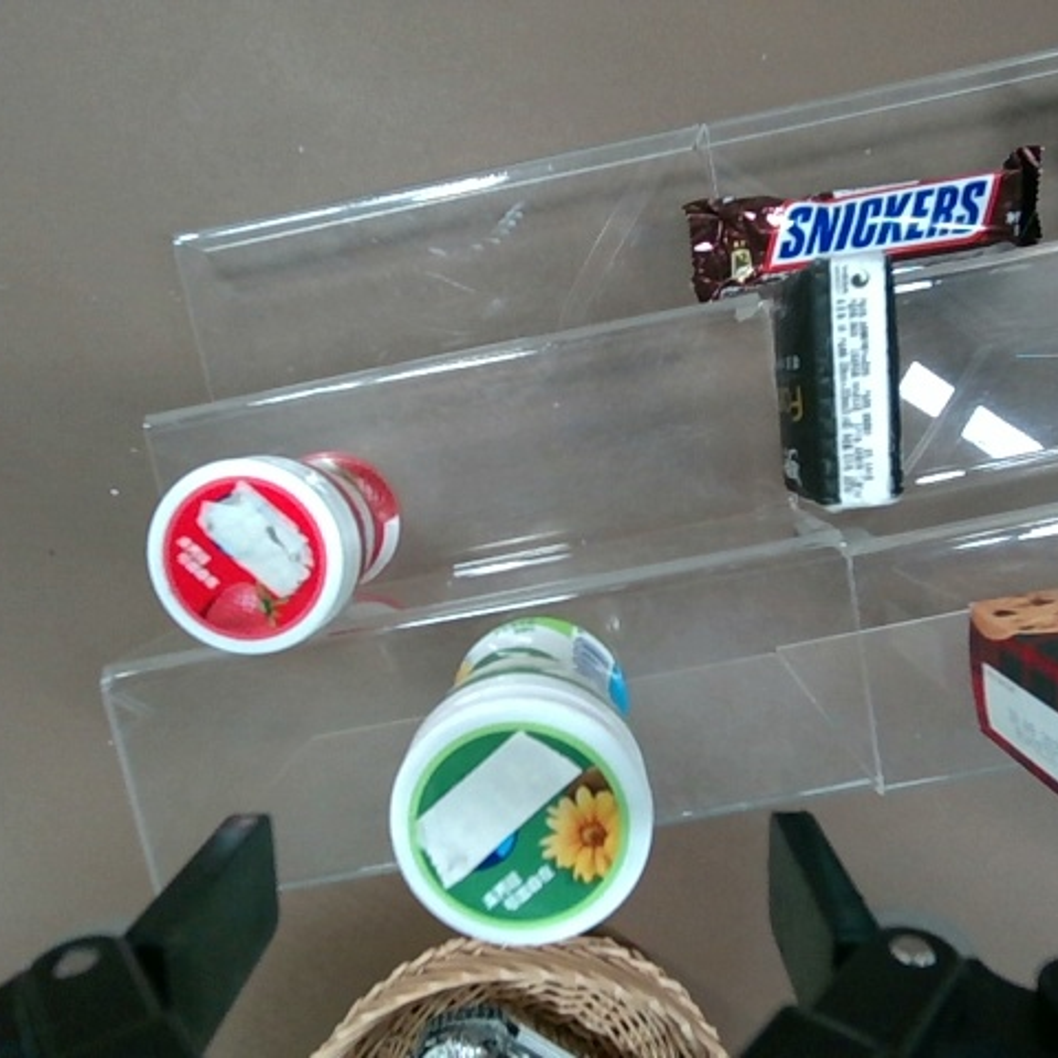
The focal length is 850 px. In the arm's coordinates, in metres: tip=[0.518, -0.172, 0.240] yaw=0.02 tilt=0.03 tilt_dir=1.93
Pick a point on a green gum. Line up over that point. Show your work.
Green gum: at (521, 803)
Spot straight below the gripper: (532, 783)
Gap right in the picture ≈ -0.003 m
Gap up in the picture ≈ -0.004 m
Picture right, in the arm's axes = (cos(yaw), sin(yaw)) = (cos(0.02), sin(0.02)) = (1.000, 0.020)
Picture up, in the arm's axes = (-sin(yaw), cos(yaw)) = (-0.020, 1.000)
Move = gap right × picture right + gap up × picture up = -0.003 × (1.000, 0.020) + (-0.004) × (-0.020, 1.000) = (-0.003, -0.004) m
Goal = tip + move = (0.518, -0.172) + (-0.003, -0.004) = (0.515, -0.176) m
Length of the move = √((-0.003)² + (-0.004)²) = 0.005 m
Lined up before moving (within 0.02 m)? 0.005 < 0.02, so yes
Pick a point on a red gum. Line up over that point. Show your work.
Red gum: at (267, 547)
Spot straight below the gripper: (532, 783)
Gap right in the picture ≈ -0.075 m
Gap up in the picture ≈ 0.043 m
Picture right, in the arm's axes = (cos(yaw), sin(yaw)) = (cos(0.02), sin(0.02)) = (1.000, 0.020)
Picture up, in the arm's axes = (-sin(yaw), cos(yaw)) = (-0.020, 1.000)
Move = gap right × picture right + gap up × picture up = -0.075 × (1.000, 0.020) + 0.043 × (-0.020, 1.000) = (-0.076, 0.041) m
Goal = tip + move = (0.518, -0.172) + (-0.076, 0.041) = (0.442, -0.131) m
Length of the move = √((-0.076)² + 0.041²) = 0.086 m
Lined up before moving (within 0.02 m)? 0.086 ≥ 0.02, so no
